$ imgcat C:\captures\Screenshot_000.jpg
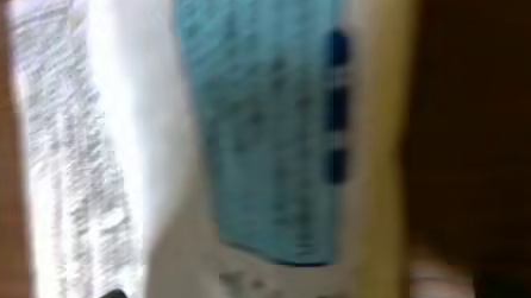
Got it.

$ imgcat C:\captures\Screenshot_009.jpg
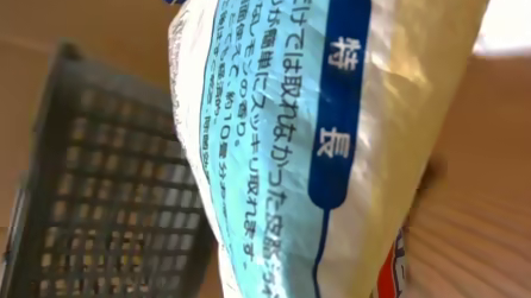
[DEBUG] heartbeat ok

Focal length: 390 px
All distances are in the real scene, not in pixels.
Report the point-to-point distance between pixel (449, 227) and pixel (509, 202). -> Somewhere around 0.050 m.
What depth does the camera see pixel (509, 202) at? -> Around 0.261 m.
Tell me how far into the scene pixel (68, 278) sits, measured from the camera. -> Somewhere near 0.520 m.
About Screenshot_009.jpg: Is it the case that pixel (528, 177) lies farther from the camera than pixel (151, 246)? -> nope
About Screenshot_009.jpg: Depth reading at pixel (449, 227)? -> Depth: 0.296 m.
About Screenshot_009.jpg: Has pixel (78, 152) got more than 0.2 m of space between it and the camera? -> yep
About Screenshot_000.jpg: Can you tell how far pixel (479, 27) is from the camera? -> Pixel (479, 27) sits about 0.091 m away.
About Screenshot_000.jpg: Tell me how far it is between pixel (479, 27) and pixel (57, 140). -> That's roughly 0.150 m.
